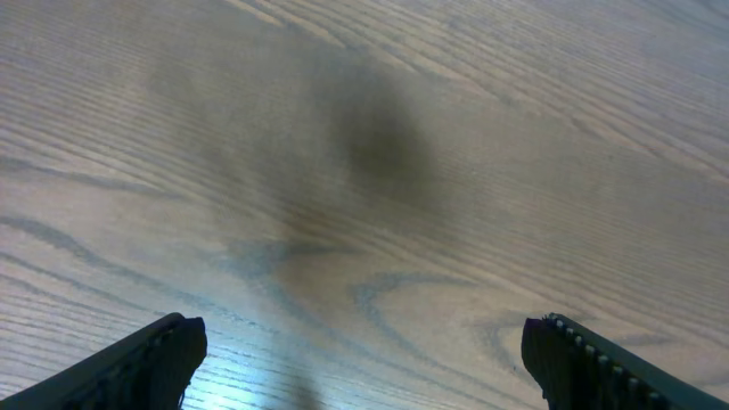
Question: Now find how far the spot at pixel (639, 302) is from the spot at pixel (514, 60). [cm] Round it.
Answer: 26

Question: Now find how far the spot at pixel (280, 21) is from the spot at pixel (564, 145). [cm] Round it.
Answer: 30

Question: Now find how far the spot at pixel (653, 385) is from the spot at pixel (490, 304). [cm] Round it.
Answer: 26

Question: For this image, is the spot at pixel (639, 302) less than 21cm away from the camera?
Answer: No

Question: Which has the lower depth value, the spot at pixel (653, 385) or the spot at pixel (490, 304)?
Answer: spot at pixel (653, 385)

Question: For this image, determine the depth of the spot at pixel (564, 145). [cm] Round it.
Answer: 37

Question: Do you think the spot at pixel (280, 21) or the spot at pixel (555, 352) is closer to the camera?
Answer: spot at pixel (555, 352)

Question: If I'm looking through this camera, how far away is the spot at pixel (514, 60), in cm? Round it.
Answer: 38

